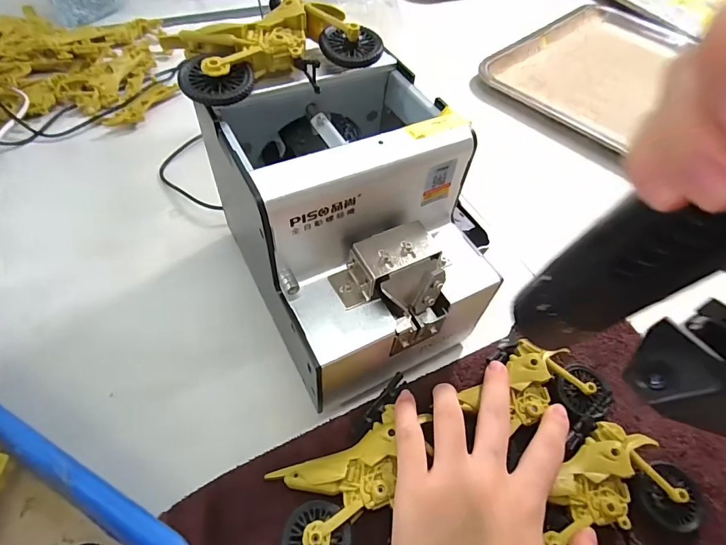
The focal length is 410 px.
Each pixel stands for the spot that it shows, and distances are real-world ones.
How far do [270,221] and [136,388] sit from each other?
174 millimetres

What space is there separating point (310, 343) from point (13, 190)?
0.338 m

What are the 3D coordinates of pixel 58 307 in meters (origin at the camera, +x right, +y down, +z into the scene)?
(-0.227, 0.026, 0.303)

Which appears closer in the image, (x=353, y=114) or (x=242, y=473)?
(x=242, y=473)

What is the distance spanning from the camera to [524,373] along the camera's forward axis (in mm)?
274

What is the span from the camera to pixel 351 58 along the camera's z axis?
0.240 m

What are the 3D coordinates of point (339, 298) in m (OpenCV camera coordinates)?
(-0.013, 0.015, 0.232)

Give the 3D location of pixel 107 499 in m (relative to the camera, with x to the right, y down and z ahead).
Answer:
(-0.134, 0.118, 0.213)

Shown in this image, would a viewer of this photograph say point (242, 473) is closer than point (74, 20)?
Yes

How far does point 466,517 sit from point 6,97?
0.562 m

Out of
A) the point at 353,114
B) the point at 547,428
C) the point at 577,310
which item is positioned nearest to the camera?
the point at 577,310

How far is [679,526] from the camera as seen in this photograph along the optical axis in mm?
232

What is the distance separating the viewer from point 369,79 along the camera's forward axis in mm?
266

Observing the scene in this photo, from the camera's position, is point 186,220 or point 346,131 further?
point 186,220

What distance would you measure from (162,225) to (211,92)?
0.180 meters

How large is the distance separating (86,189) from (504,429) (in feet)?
1.297

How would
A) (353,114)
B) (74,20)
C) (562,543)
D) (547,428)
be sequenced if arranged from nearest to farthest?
1. (562,543)
2. (547,428)
3. (353,114)
4. (74,20)

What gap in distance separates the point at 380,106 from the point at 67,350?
0.909 ft

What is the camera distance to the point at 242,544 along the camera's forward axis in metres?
0.221

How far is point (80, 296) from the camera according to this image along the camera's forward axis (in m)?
0.311

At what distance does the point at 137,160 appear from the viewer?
15.68 inches

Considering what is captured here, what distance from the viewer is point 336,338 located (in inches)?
8.59

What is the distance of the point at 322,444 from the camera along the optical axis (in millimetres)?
255
